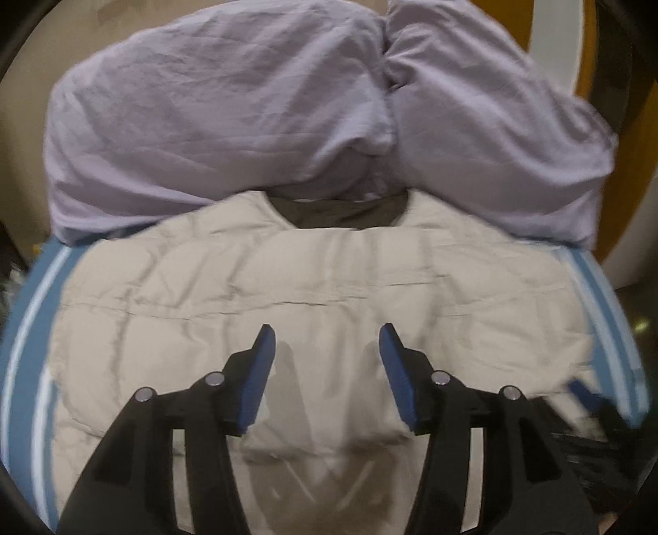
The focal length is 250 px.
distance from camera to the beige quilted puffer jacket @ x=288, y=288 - 16.7 centimetres
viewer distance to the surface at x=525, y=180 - 26.3 centimetres
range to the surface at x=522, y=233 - 32.5 centimetres
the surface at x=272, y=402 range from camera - 12.6 centimetres
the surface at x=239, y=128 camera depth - 24.7 centimetres
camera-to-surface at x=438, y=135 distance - 26.0 centimetres
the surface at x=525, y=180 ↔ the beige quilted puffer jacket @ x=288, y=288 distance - 35.3 centimetres
